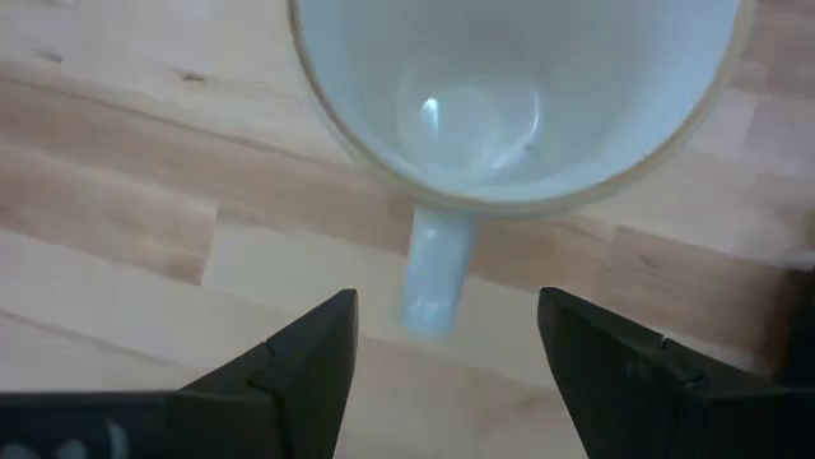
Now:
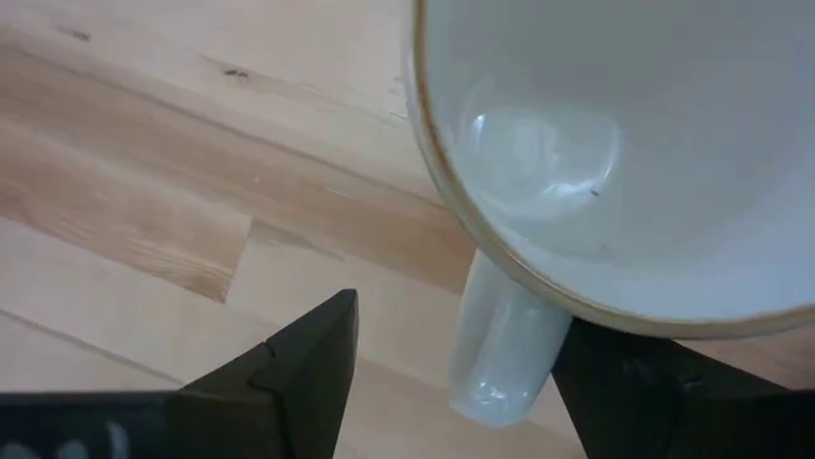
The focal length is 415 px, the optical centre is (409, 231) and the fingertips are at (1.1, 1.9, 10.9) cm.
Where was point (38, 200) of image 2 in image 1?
[31, 209]
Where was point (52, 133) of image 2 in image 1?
[39, 147]
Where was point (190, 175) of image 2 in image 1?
[160, 173]
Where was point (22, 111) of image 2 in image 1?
[10, 131]
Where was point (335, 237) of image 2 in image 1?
[292, 216]
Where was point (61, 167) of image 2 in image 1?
[49, 177]
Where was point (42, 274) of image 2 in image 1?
[37, 275]
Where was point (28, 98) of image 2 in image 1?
[15, 119]
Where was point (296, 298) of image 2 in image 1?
[264, 275]
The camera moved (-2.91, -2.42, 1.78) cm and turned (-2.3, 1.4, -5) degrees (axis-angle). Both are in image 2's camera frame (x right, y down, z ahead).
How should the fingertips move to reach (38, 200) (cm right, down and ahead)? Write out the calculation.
Match in image 1: (31, 209)
Lens distortion: small
Corrected for the turn = (31, 209) rotated by (2.3, -1.4, 5) degrees = (14, 157)
Parallax in y = 157 − 200 = -43 px
Pixels from centre = 157 − 231 = -74 px
Depth = (focal length × move down − pixels from centre × move ahead) ÷ parallax = (415 × (-2.42) − (-74) × 1.78) ÷ (-43) = (-1004.3 − (-131.72)) ÷ (-43) = -872.58 ÷ (-43) = 20.3 cm
Right of the camera ≈ -18.4 cm
Down from the camera ≈ -1.5 cm
Offset = (right, down, depth) − fingertips = (-18.4, -1.5, 20.3) − (1.1, 1.9, 10.9) = (-19.5, -3.4, 9.4) cm
If I closed now, would that point be between the fingertips? no
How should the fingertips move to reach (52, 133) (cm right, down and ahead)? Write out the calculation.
Match in image 1: (39, 147)
Lens distortion: small
Corrected for the turn = (39, 147) rotated by (2.3, -1.4, 5) degrees = (26, 94)
Parallax in y = 94 − 133 = -39 px
Pixels from centre = 94 − 231 = -137 px
Depth = (focal length × move down − pixels from centre × move ahead) ÷ parallax = (415 × (-2.42) − (-137) × 1.78) ÷ (-39) = (-1004.3 − (-243.86)) ÷ (-39) = -760.44 ÷ (-39) = 19.5 cm
Right of the camera ≈ -17.0 cm
Down from the camera ≈ -4.6 cm
Offset = (right, down, depth) − fingertips = (-17.0, -4.6, 19.5) − (1.1, 1.9, 10.9) = (-18.1, -6.5, 8.6) cm
If I closed now, would that point be between the fingertips? no
